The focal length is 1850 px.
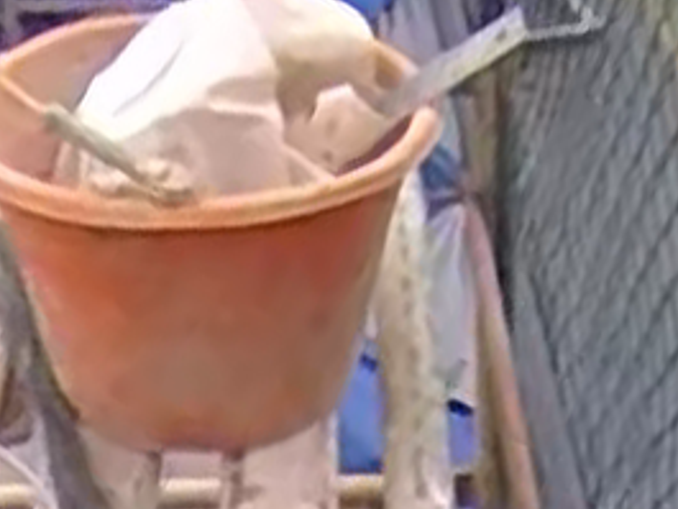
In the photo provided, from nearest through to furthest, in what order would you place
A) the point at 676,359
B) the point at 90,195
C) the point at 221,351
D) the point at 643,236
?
the point at 90,195 < the point at 221,351 < the point at 676,359 < the point at 643,236

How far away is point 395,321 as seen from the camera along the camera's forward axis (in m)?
1.261

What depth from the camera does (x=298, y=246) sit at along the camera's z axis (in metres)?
1.099

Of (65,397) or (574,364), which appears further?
(574,364)

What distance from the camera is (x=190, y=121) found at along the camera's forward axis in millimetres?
1035

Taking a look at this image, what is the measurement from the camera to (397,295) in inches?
50.31

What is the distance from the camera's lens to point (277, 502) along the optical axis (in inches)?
42.38

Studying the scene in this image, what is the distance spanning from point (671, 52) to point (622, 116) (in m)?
0.231

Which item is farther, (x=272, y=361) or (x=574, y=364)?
(x=574, y=364)

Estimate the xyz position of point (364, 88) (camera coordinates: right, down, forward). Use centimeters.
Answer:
(1.6, -10.1, 112.5)

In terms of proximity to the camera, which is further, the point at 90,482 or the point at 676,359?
the point at 676,359

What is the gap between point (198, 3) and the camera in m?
1.165

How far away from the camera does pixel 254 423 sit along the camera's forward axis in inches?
44.28

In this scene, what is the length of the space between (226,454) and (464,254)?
680 millimetres

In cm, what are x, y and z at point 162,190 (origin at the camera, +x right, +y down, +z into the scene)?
(-9.5, -3.4, 99.0)

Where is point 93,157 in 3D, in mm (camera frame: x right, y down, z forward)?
(-138, -54, 1033)

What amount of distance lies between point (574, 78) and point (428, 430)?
1.065 metres

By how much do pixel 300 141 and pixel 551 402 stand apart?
51.00 inches

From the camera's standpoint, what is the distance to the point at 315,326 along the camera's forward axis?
1121mm

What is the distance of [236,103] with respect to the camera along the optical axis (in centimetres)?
109.7

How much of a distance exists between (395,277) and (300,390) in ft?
0.610

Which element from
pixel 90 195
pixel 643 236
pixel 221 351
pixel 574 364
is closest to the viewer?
pixel 90 195

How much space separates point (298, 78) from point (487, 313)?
25.86 inches
